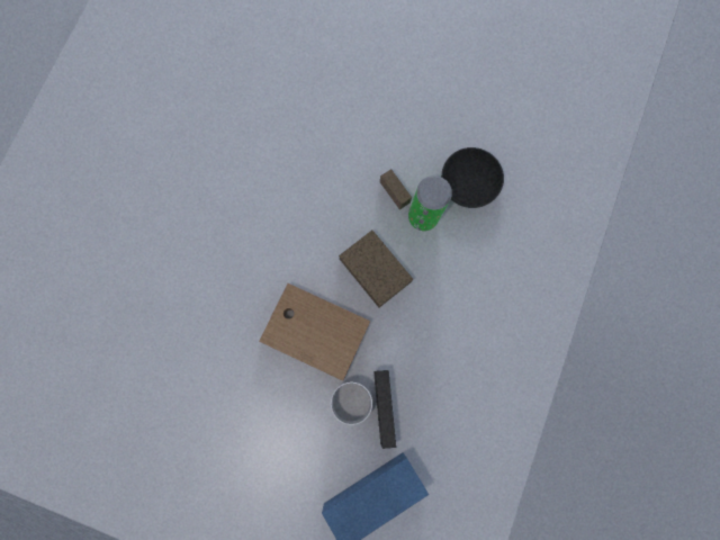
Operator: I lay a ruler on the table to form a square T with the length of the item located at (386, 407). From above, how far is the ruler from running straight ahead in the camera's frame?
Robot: 85°
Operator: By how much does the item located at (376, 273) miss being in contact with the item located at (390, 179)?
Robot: 6.4 cm
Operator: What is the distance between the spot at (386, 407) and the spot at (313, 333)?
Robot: 16.3 cm
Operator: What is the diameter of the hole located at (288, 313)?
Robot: 1.8 cm
